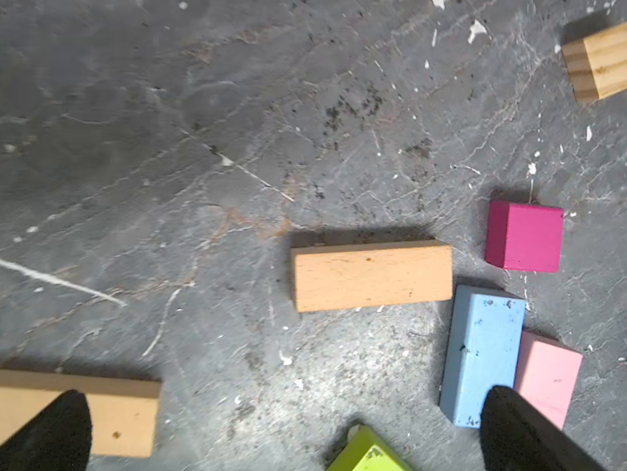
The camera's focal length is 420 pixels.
open gripper how much for the light blue block near (487,311)? (in inches) Just the number.
1.3
Tell me the distance from the viewpoint to the light blue block near (487,311). (in inches) Just the number.
7.8
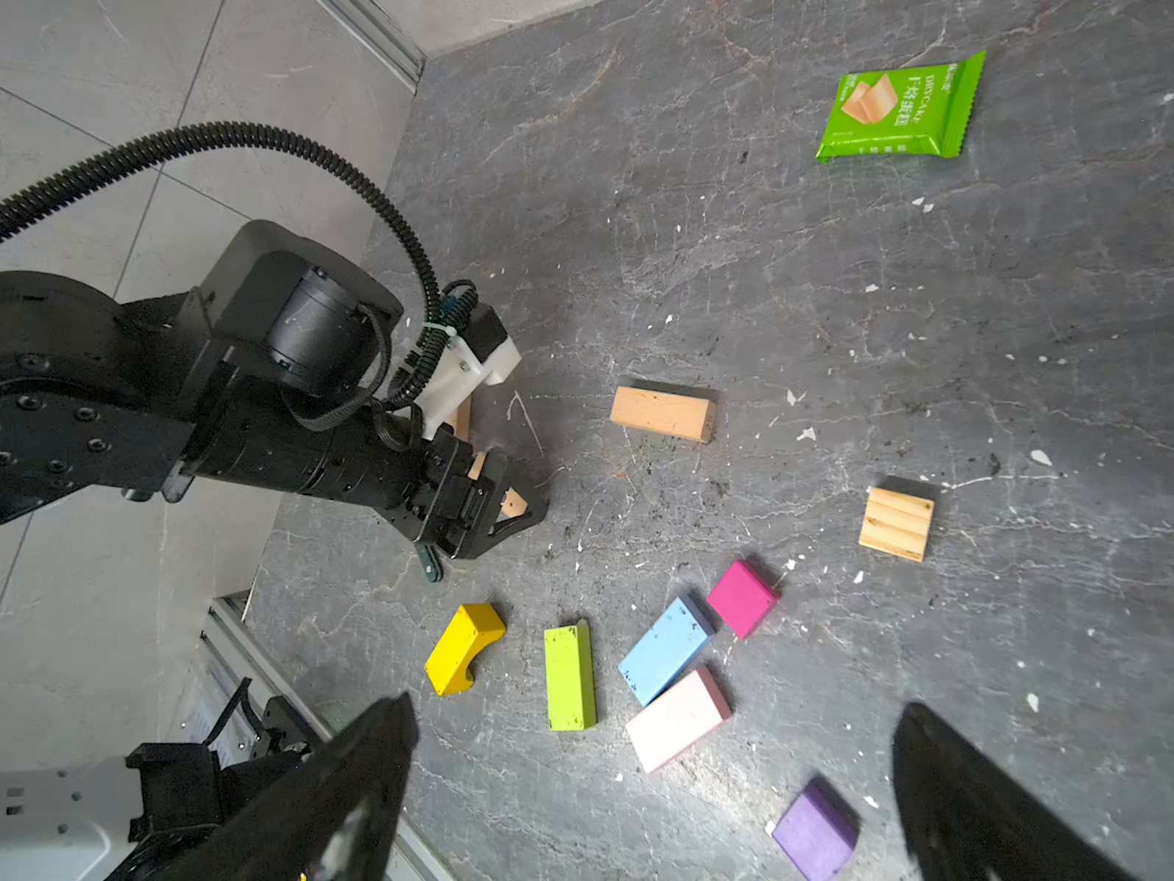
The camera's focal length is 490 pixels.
open gripper how much for the green snack packet near (899,111)? (in inches) Just the number.
1.9
Tell me the distance from the viewpoint to the green snack packet near (899,111). (in inches) Just the number.
11.5
